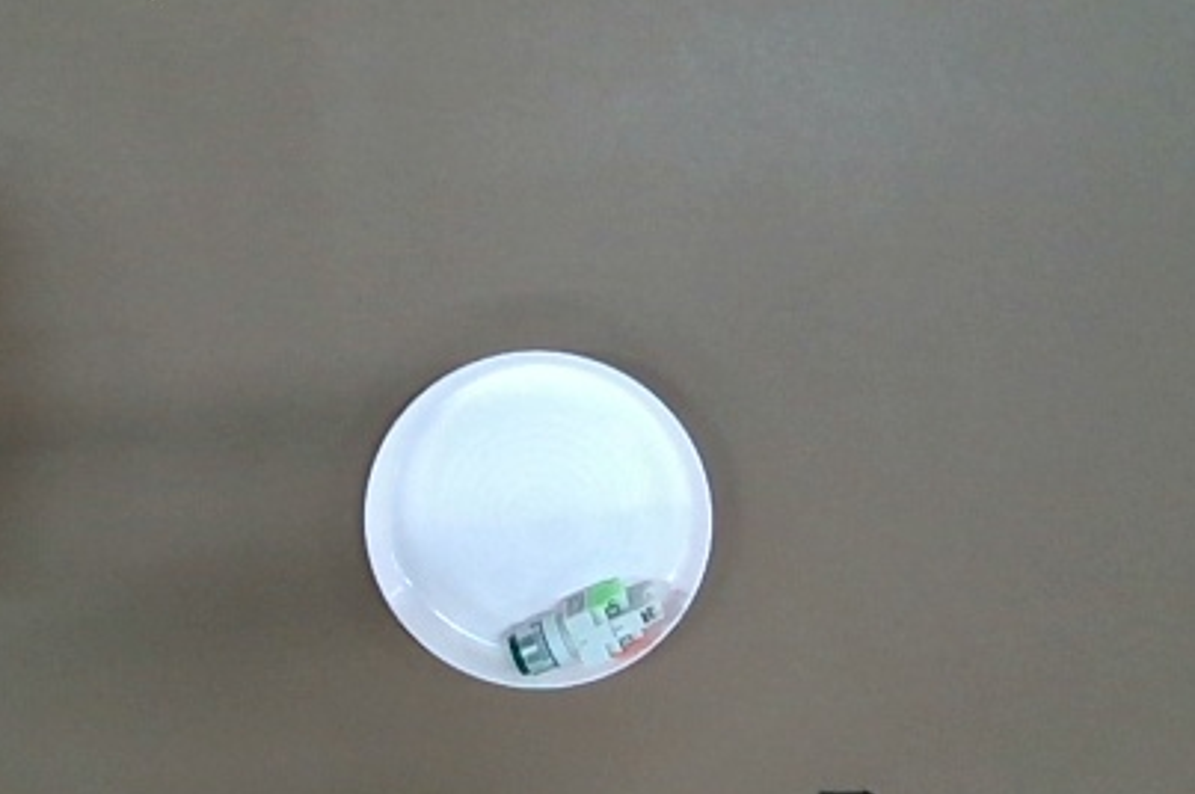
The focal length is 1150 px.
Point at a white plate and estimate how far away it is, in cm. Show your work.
Pixel: (538, 478)
Edge pixels: (366, 521), (710, 521)
Apparent span = 710 - 366 = 344 px
Physical span ~ 18.4 cm
Depth = focal length * physical span / apparent span = 1150 * 18.4 / 344 = 61.5 cm
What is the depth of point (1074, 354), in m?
0.606
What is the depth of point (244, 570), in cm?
63.5
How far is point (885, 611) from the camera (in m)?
0.630
